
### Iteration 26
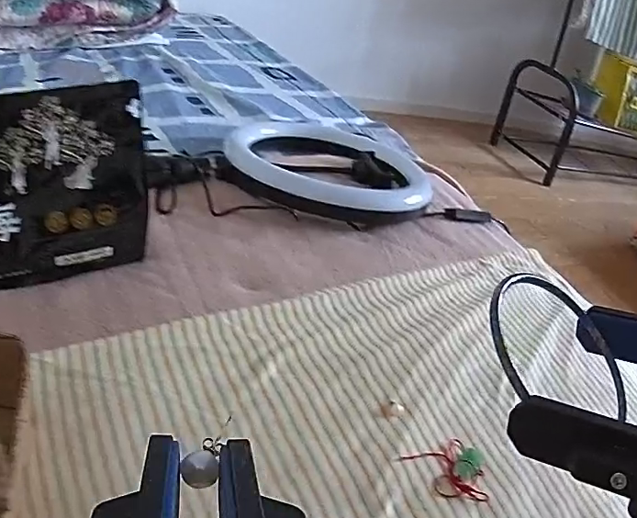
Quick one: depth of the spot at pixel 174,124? about 76.7 centimetres
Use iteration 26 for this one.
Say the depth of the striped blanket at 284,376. about 39.1 centimetres

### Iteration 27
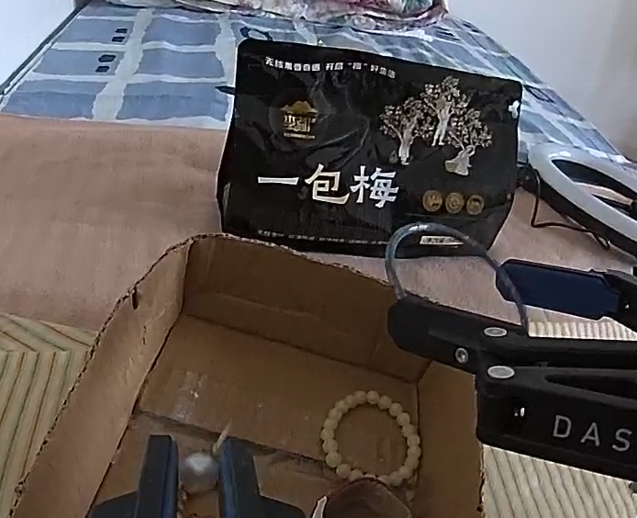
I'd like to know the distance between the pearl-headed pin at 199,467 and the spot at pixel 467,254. about 31.6 centimetres
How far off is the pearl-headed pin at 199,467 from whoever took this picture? about 25.2 centimetres
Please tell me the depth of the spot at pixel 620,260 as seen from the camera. about 56.2 centimetres
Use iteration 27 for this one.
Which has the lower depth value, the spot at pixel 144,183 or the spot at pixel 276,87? the spot at pixel 276,87
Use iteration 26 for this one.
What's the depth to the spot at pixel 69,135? about 39.3 centimetres

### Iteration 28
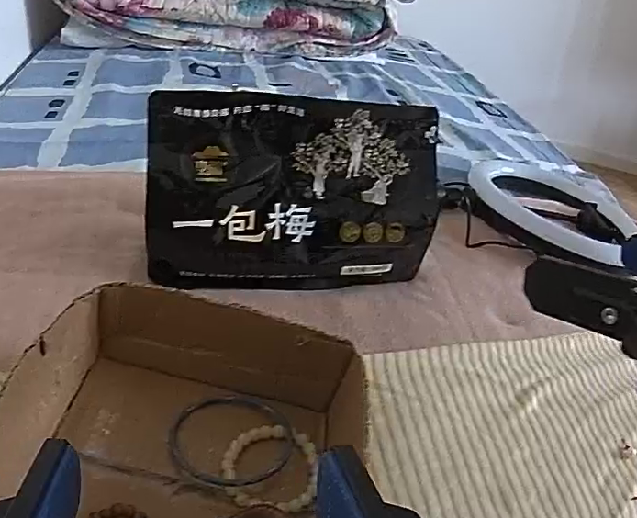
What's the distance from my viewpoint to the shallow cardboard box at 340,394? about 33.1 centimetres
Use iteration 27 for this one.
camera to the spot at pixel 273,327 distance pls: about 33.4 centimetres
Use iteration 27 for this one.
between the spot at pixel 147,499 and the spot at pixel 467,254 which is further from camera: the spot at pixel 467,254
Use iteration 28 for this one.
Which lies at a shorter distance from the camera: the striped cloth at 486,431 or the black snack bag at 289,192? the striped cloth
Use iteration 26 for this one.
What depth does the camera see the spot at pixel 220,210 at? about 56.7 centimetres
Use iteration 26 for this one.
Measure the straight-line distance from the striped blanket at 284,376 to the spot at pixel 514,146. about 192.1 centimetres
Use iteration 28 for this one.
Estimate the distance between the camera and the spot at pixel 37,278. about 40.5 centimetres
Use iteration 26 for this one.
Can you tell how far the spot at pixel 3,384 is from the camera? about 28.9 centimetres
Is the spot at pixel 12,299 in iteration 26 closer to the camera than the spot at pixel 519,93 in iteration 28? yes
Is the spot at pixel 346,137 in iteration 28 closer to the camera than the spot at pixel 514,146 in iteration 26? yes
